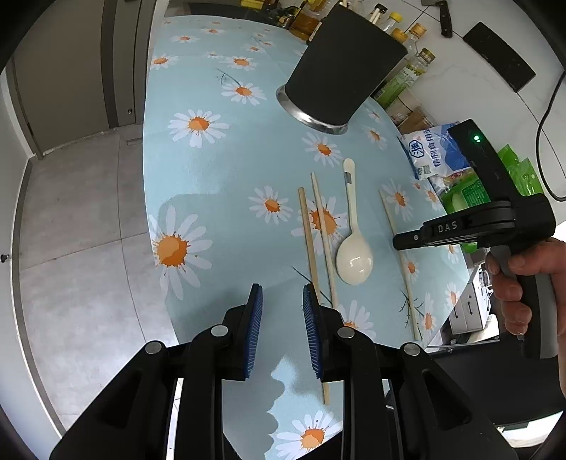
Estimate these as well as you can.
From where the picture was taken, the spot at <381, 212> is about 24.7 cm away.
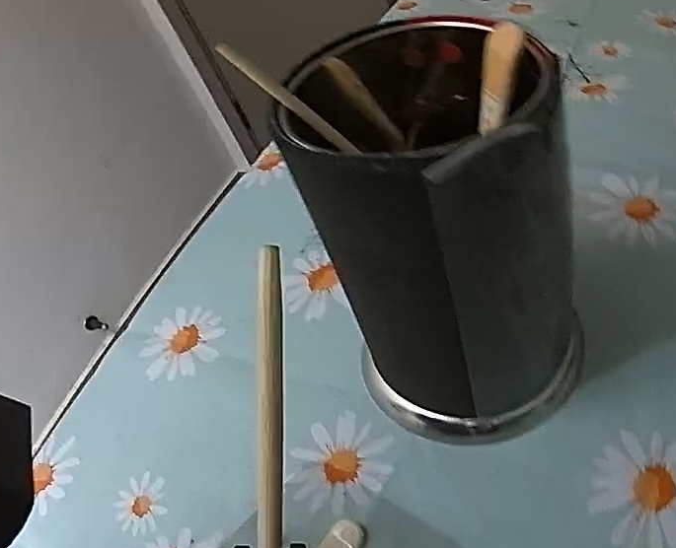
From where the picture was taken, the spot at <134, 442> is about 33.9 cm away.
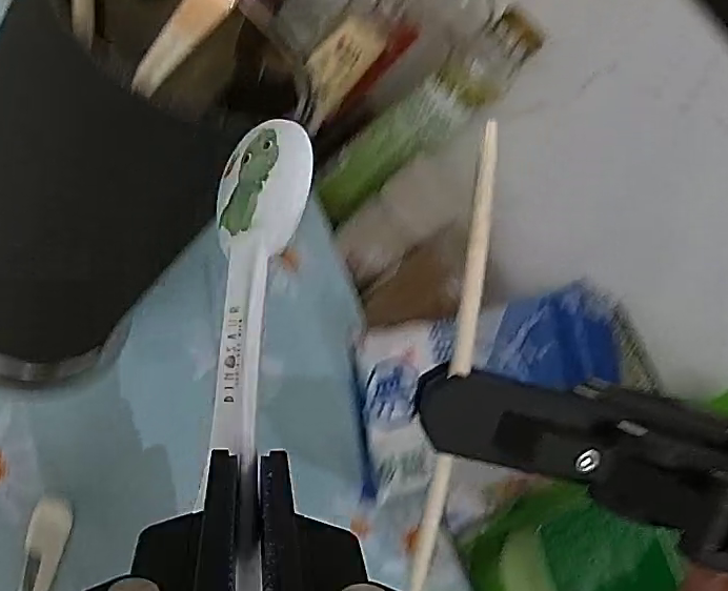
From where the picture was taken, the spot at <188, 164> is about 17.7 cm away.
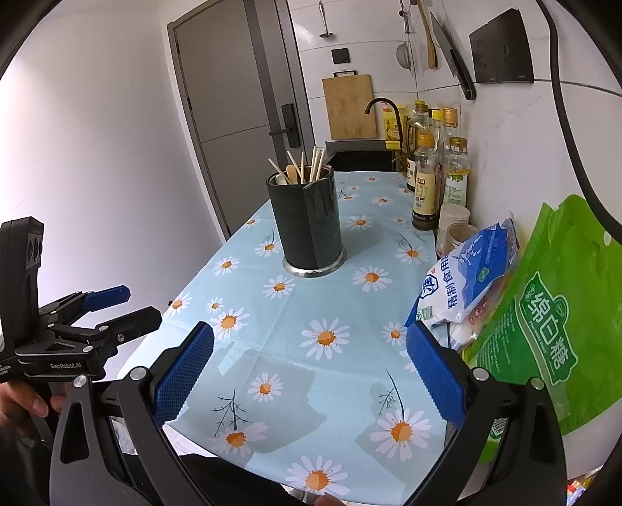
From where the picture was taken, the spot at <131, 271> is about 121.0 cm away.
